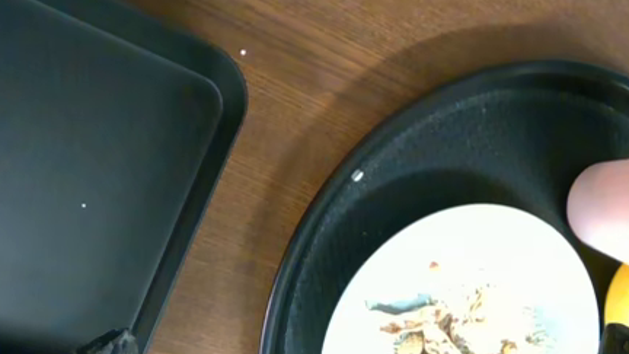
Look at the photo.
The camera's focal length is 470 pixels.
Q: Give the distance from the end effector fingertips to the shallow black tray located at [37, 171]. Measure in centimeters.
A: Approximately 20.9 cm
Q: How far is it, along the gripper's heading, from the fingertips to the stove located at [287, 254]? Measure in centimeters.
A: I can't find the stove in this picture.
